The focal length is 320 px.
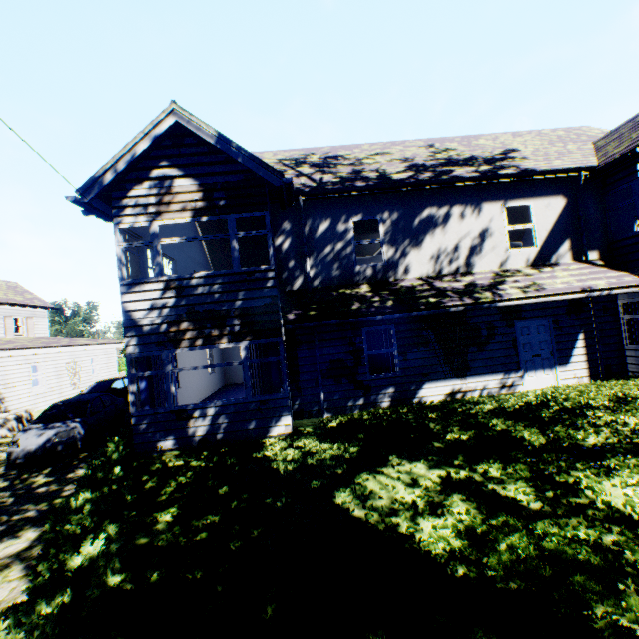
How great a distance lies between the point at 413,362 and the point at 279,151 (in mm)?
11721

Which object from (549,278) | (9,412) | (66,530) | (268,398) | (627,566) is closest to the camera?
(627,566)

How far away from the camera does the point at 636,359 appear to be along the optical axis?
395 inches

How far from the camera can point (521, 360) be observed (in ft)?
33.3

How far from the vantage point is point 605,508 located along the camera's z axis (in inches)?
180

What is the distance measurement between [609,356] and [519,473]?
25.6ft

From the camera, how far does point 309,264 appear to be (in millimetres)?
9953

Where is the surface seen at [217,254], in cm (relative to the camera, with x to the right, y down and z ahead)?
(-607, -388, 1895)

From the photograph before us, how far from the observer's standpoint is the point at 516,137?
14.8 m

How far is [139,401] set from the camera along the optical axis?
952 cm

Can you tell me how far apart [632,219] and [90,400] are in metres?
23.3

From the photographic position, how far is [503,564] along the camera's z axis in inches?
147

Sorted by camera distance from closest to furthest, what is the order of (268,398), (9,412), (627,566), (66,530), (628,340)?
1. (627,566)
2. (66,530)
3. (268,398)
4. (628,340)
5. (9,412)

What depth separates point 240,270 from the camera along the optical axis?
8.69m

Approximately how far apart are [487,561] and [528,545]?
67 centimetres

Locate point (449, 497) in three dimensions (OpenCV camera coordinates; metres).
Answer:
(2.10, 2.87, 5.15)

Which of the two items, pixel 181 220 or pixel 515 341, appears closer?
pixel 181 220

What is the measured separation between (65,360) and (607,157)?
2815 cm

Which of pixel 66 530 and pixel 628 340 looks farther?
pixel 628 340

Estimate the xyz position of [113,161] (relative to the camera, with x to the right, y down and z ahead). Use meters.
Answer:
(-5.18, -3.98, 8.03)

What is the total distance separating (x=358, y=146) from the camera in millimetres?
15156

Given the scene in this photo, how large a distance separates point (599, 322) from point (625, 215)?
756 cm

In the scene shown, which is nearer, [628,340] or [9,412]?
[628,340]
